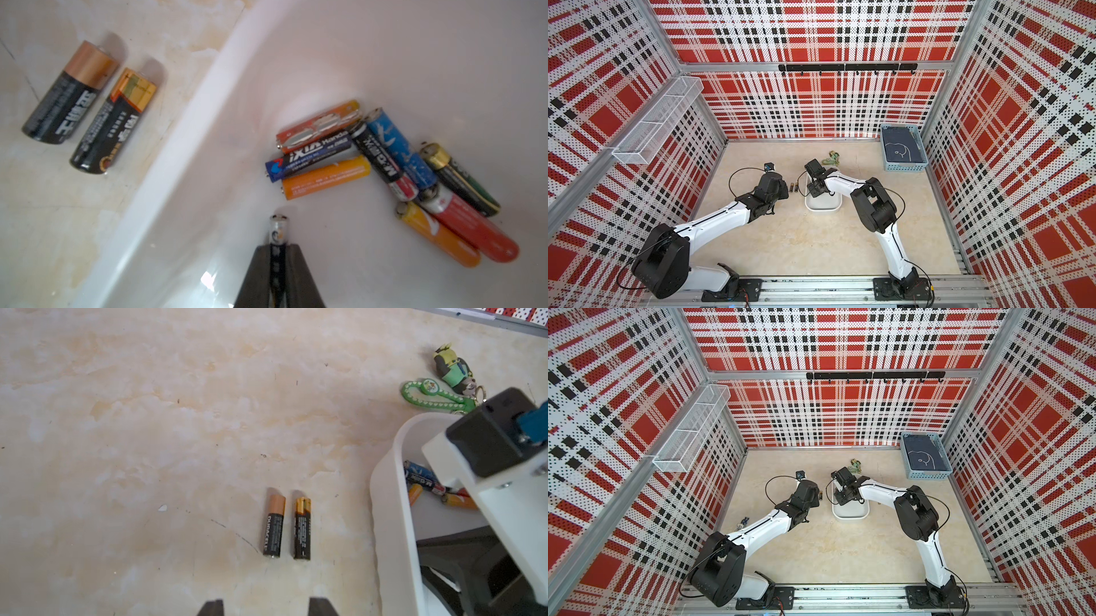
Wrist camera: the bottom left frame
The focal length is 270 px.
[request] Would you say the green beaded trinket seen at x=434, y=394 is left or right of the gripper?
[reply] Right
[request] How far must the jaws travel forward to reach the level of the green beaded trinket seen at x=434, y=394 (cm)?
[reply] Roughly 26 cm
